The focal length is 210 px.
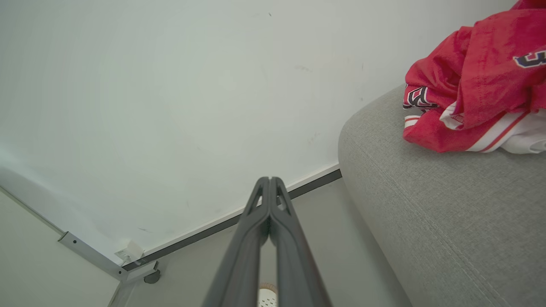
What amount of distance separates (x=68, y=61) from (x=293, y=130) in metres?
0.697

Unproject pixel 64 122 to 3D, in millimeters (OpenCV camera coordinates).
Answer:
(-688, -160, 663)

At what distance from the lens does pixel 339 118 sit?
2.291 ft

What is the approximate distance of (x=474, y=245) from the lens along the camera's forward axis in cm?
17.8

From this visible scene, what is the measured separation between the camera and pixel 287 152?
757 millimetres

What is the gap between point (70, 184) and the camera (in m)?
0.792

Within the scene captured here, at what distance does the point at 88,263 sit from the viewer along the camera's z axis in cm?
80.0

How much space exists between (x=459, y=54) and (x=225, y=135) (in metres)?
0.618

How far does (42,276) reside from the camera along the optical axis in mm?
648

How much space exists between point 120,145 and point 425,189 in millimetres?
861

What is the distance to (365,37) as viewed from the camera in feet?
1.875

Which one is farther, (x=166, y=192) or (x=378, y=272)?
(x=166, y=192)

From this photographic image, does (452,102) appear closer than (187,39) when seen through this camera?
Yes

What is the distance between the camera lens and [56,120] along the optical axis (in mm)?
658

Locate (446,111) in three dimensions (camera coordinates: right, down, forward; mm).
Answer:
(177, -60, 203)

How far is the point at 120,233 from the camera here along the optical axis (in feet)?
3.082

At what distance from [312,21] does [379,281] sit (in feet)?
2.256

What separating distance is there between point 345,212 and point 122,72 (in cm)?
81.5

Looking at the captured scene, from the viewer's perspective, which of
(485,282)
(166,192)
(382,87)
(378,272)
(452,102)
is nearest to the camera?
(485,282)

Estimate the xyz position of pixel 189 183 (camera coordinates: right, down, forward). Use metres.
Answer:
(-0.323, 0.053, 0.812)

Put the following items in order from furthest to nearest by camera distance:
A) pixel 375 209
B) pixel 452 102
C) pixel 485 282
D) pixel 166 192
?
pixel 166 192 > pixel 375 209 > pixel 452 102 > pixel 485 282

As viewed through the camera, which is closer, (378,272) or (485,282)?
(485,282)

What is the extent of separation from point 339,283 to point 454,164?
434 mm
